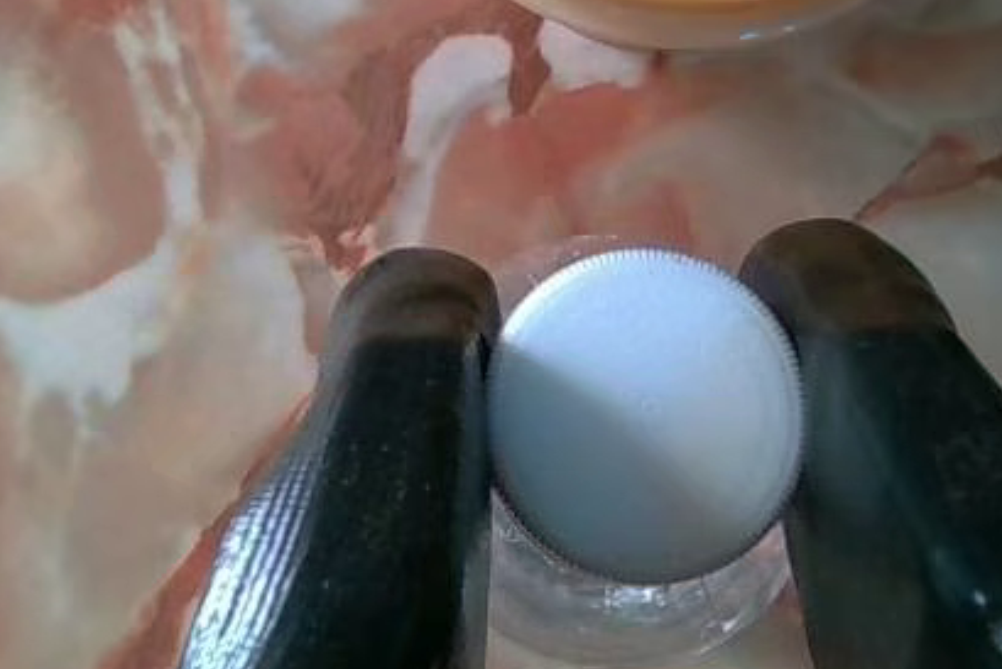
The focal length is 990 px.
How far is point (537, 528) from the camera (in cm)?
8.0
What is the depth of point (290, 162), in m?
0.23
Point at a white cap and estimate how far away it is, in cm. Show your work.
Position in the image: (645, 376)
Edges: (645, 251), (645, 584)
Size in the image = 584 - 251 = 333 px
Physical size ≈ 2.8 cm
Depth = focal length * physical size / size in the image = 990 * 2.8 / 333 = 8.3 cm
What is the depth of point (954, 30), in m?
0.24
